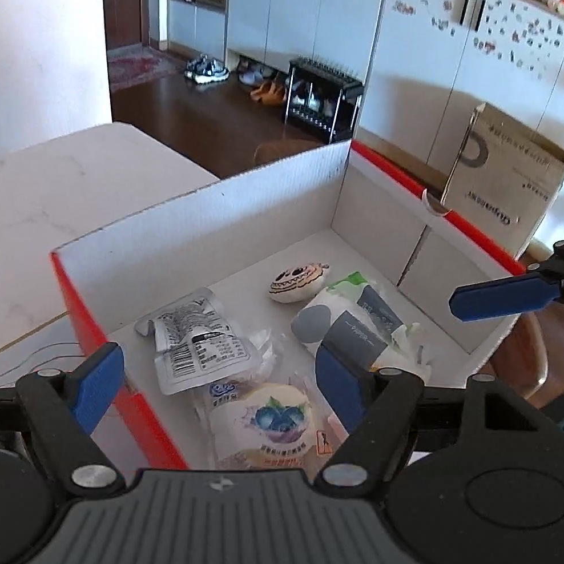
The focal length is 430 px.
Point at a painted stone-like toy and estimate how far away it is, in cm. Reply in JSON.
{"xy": [296, 278], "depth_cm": 34.3}
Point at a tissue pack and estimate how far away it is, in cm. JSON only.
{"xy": [356, 324], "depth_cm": 29.9}
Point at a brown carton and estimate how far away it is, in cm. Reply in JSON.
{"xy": [504, 187], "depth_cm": 138.1}
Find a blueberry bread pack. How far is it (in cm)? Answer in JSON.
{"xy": [270, 424], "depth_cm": 24.7}
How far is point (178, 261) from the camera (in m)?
0.336
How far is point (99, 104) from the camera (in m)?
1.290
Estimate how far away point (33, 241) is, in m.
0.414
